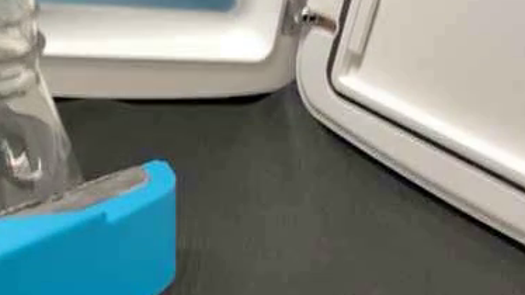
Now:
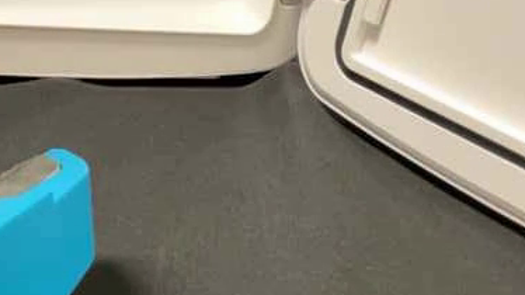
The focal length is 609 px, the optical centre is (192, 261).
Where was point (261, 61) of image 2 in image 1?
[266, 83]
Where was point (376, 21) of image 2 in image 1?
[359, 51]
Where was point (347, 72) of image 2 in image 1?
[336, 93]
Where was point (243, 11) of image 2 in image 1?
[251, 42]
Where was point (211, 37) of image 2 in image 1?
[224, 64]
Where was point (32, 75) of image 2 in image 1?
[77, 96]
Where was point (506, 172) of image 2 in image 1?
[463, 173]
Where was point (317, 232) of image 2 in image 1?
[309, 221]
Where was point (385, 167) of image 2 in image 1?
[367, 171]
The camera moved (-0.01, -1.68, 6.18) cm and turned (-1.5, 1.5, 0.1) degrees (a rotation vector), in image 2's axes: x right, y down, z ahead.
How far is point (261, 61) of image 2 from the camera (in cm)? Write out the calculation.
Same point in image 1: (266, 83)
Lens distortion: small
Corrected for the turn = (266, 83) rotated by (1.5, -1.5, -0.1) degrees = (250, 66)
Shift in x = 250 − 261 = -11 px
Pixels from centre = 250 − 192 = 58 px
Depth = (focal length × move right − pixels from centre × move ahead) / shift = (609 × (-0.01) − 58 × 6.18) / (-11) = (-6.09 − 358.44) / (-11) = -364.53 / (-11) = 33.1 cm
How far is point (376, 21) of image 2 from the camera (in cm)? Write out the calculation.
Same point in image 1: (359, 51)
Lens distortion: small
Corrected for the turn = (359, 51) rotated by (1.5, -1.5, -0.1) degrees = (343, 34)
Shift in x = 343 − 376 = -33 px
Pixels from centre = 343 − 192 = 151 px
Depth = (focal length × move right − pixels from centre × move ahead) / shift = (609 × (-0.01) − 151 × 6.18) / (-33) = (-6.09 − 933.18) / (-33) = -939.27 / (-33) = 28.5 cm
